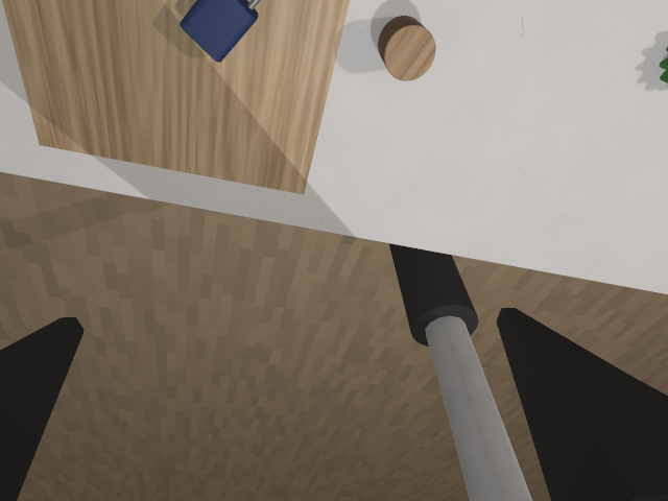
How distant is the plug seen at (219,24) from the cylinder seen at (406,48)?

Around 130 mm

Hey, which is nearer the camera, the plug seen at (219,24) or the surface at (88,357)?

The plug seen at (219,24)

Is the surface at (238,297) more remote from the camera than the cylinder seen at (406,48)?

Yes

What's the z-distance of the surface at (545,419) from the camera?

Around 80 mm

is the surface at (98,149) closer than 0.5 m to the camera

Yes

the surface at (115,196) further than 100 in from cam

No

